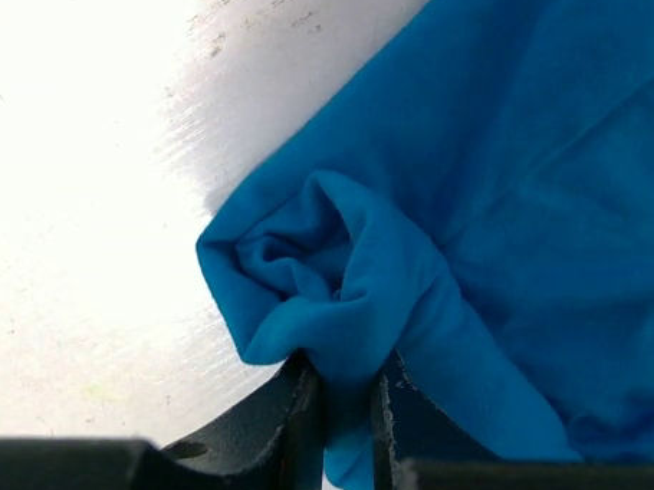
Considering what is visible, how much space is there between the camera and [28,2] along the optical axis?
126 mm

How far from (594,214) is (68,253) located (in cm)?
14.4

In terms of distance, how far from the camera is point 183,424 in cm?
19.1

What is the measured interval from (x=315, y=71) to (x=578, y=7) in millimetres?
63

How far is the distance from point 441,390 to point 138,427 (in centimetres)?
10.3

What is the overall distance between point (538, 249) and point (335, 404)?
73 millimetres

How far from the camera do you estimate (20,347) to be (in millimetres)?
169

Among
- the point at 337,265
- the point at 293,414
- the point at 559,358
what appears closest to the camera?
the point at 293,414

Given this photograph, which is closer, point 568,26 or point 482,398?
point 568,26

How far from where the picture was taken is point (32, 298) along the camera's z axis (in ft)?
0.53

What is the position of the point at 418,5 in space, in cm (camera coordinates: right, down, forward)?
(2.1, -5.5, 13.2)

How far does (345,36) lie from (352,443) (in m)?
0.10

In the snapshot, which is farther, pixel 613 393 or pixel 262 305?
pixel 613 393

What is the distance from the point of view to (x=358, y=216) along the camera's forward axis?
14.0 cm

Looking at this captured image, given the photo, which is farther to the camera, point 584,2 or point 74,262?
point 74,262

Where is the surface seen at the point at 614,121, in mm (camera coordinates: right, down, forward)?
(75, -32, 143)

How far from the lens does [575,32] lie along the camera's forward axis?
132 millimetres

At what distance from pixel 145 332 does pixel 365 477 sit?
0.253 feet

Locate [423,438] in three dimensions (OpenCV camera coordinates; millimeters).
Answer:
(14, 28, 79)

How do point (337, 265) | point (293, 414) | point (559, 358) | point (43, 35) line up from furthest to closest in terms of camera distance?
1. point (559, 358)
2. point (337, 265)
3. point (43, 35)
4. point (293, 414)

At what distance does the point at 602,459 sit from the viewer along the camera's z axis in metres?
0.19

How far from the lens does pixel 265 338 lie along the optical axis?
141 mm

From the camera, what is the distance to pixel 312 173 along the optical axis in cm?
14.4
